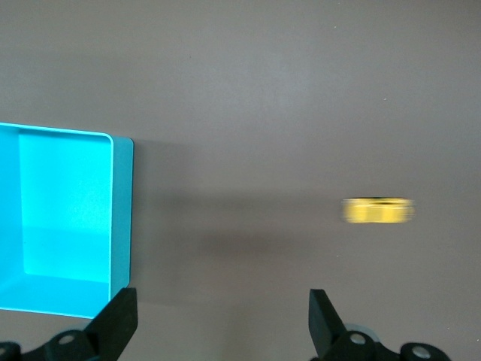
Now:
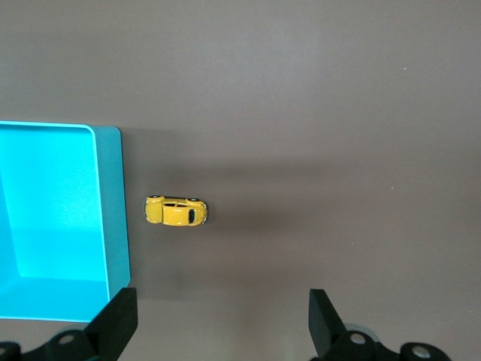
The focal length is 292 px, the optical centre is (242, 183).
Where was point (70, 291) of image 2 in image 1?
[72, 289]
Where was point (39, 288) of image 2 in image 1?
[43, 285]
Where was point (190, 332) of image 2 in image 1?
[182, 338]
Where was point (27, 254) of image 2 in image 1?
[35, 252]
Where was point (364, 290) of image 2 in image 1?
[351, 305]
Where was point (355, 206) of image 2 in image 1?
[343, 223]
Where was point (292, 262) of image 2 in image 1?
[283, 274]
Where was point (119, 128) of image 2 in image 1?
[131, 139]
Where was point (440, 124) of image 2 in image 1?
[420, 152]
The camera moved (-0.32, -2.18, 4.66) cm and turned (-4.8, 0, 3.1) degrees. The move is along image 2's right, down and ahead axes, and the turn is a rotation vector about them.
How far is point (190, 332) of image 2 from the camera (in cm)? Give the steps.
In image 1: (182, 338)
Lens distortion: small
Corrected for the turn = (182, 338) rotated by (4.8, 0, -3.1) degrees = (192, 311)
Shift in y = 311 - 332 = -21 px
Pixels from centre = 311 - 183 = 128 px
Depth = (focal length · move down - pixels from centre · move ahead) / shift = (292 · (-2.18) - 128 · 4.66) / (-21) = (-636.56 - 596.48) / (-21) = -1233.04 / (-21) = 58.7 cm
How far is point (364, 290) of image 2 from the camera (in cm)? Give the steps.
In image 1: (351, 305)
Lens distortion: small
Corrected for the turn = (351, 305) rotated by (4.8, 0, -3.1) degrees = (353, 271)
Shift in y = 271 - 290 = -19 px
Pixels from centre = 271 - 183 = 88 px
Depth = (focal length · move down - pixels from centre · move ahead) / shift = (292 · (-2.18) - 88 · 4.66) / (-19) = (-636.56 - 410.08) / (-19) = -1046.64 / (-19) = 55.1 cm
